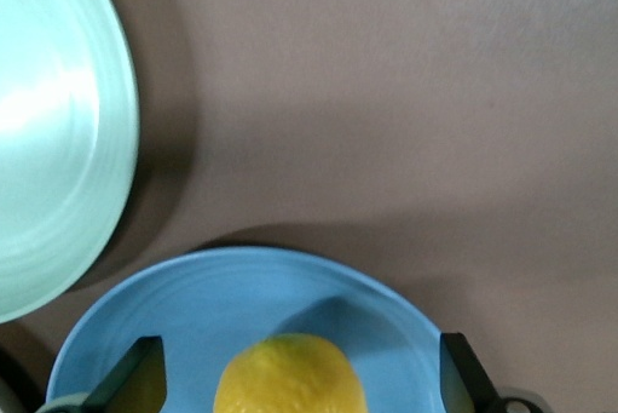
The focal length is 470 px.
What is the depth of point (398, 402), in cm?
20.9
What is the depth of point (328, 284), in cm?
19.6
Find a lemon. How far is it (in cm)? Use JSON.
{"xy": [293, 402], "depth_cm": 16.5}
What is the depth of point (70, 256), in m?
0.19
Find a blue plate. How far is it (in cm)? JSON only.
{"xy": [188, 302], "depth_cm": 20.6}
